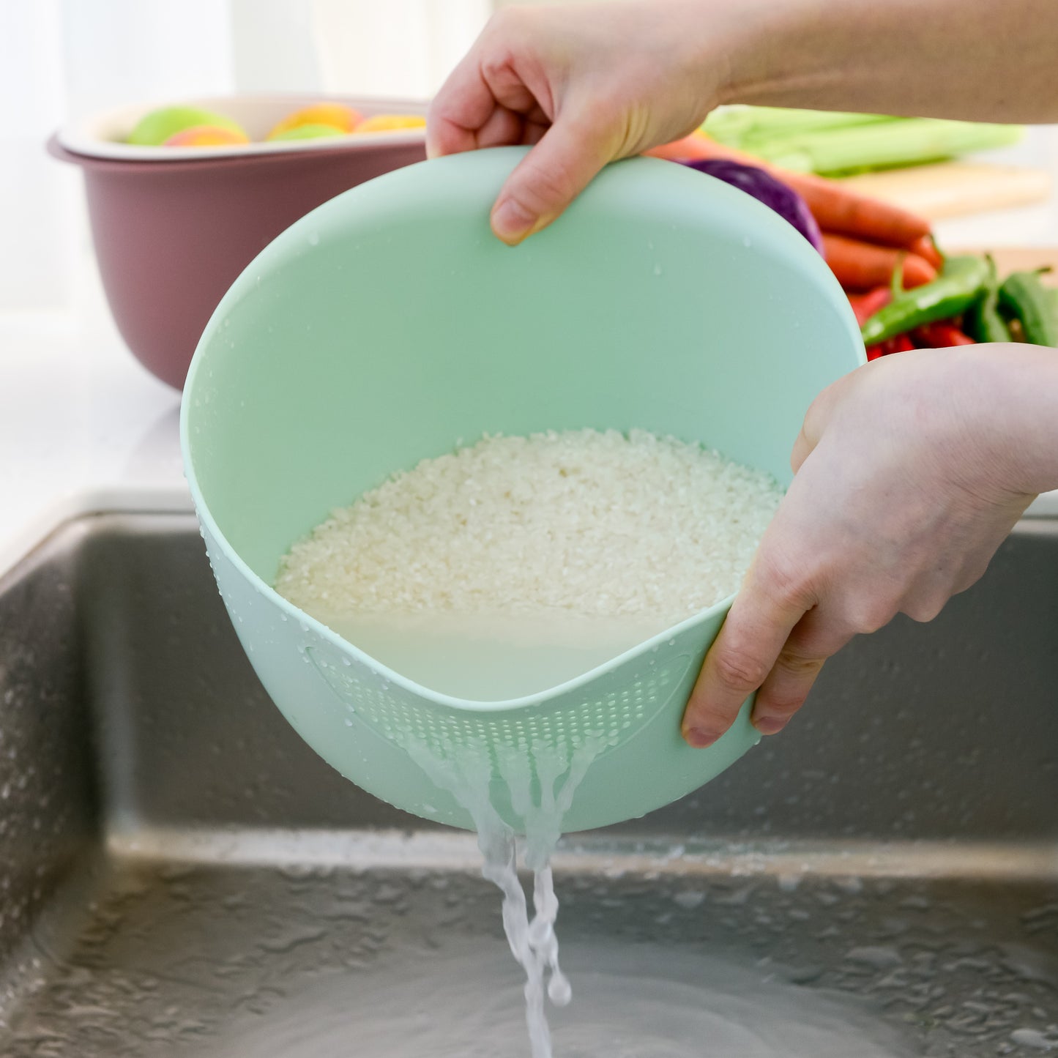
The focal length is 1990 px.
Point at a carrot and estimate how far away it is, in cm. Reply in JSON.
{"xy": [818, 197], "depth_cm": 116.0}
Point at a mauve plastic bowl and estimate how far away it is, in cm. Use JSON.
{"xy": [203, 232], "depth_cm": 101.0}
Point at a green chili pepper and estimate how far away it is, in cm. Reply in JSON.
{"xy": [929, 299], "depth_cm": 108.9}
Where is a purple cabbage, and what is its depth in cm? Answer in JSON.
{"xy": [765, 194], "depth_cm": 105.7}
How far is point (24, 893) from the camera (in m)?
0.953
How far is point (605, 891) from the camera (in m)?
1.003
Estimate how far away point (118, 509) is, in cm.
99.7
